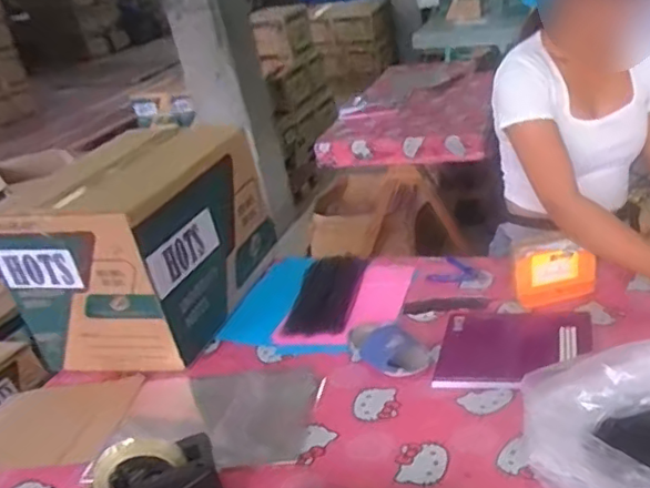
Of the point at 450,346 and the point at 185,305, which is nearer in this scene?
the point at 450,346

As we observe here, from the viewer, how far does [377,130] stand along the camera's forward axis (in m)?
2.711

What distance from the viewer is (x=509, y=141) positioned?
128.6 centimetres

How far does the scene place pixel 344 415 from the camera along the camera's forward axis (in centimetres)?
101.1

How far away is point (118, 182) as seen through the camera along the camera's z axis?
1.324 meters

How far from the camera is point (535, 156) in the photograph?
1253 mm

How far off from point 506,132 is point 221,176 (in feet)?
1.867

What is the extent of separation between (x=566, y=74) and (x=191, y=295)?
32.43 inches

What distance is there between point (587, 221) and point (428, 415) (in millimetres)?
515

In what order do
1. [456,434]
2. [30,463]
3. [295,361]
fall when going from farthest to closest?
[295,361] > [30,463] > [456,434]

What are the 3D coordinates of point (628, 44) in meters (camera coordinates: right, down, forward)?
(0.581, -0.382, 1.237)

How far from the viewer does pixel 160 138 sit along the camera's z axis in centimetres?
145.9

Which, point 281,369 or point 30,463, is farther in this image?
point 281,369

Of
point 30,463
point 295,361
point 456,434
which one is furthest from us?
point 295,361

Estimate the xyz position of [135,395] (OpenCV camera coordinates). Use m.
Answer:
(-0.312, 0.261, 1.173)

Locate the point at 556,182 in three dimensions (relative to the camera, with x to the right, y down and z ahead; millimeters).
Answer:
(432, -117, 1202)

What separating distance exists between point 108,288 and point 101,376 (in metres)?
0.175

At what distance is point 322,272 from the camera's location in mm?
1475

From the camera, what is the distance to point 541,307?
45.91 inches

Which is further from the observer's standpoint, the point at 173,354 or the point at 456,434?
the point at 173,354

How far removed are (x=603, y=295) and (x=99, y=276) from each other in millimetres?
884

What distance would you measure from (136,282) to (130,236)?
0.086m

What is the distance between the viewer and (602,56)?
1255 mm
